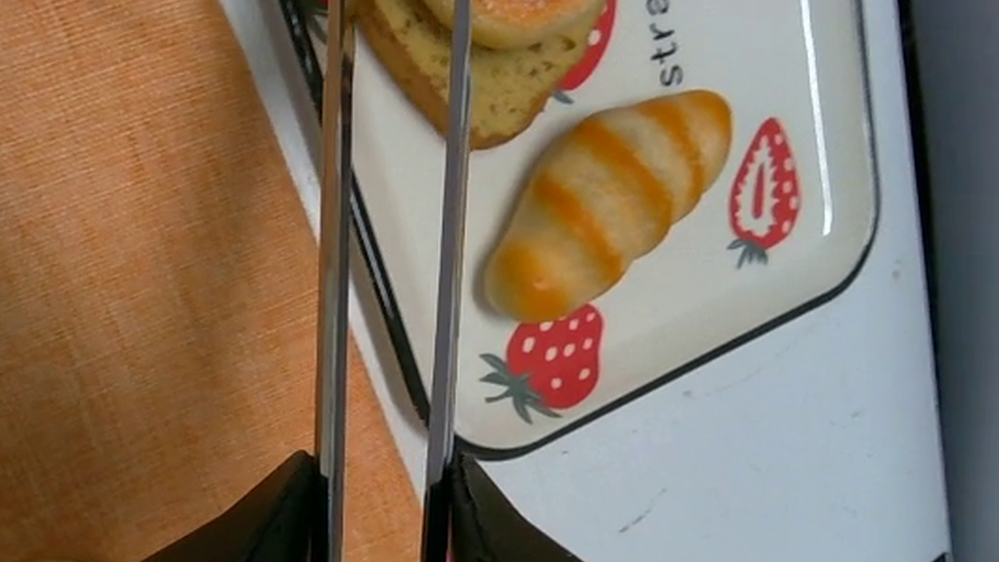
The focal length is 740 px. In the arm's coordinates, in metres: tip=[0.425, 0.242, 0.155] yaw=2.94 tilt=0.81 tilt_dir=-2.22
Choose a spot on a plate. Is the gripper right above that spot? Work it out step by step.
Plate: pixel (746, 10)
Spot straight below the gripper: (250, 376)
Gap right in the image ≈ 0.227 m
Gap up in the image ≈ 0.153 m
Image right, in the arm's axes = (cos(yaw), sin(yaw)) = (cos(2.94), sin(2.94)) = (-0.980, 0.200)
Image up, in the arm's axes = (-sin(yaw), cos(yaw)) = (-0.200, -0.980)
Move = gap right × image right + gap up × image up = 0.227 × (-0.980, 0.200) + 0.153 × (-0.200, -0.980) = (-0.253, -0.105) m
Target = tip + move = (0.425, 0.242) + (-0.253, -0.105) = (0.172, 0.137) m
Distance to move = √((-0.253)² + (-0.105)²) = 0.274 m
Lined up (within 0.02 m)? 0.274 ≥ 0.02, so no
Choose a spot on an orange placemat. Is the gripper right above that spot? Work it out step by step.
Orange placemat: pixel (57, 75)
Spot straight below the gripper: (250, 376)
Gap right in the image ≈ -0.056 m
Gap up in the image ≈ 0.096 m
Image right, in the arm's axes = (cos(yaw), sin(yaw)) = (cos(2.94), sin(2.94)) = (-0.980, 0.200)
Image up, in the arm's axes = (-sin(yaw), cos(yaw)) = (-0.200, -0.980)
Move = gap right × image right + gap up × image up = -0.056 × (-0.980, 0.200) + 0.096 × (-0.200, -0.980) = (0.036, -0.105) m
Target = tip + move = (0.425, 0.242) + (0.036, -0.105) = (0.461, 0.137) m
Distance to move = √(0.036² + (-0.105)²) = 0.111 m
Lined up (within 0.02 m)? 0.111 ≥ 0.02, so no
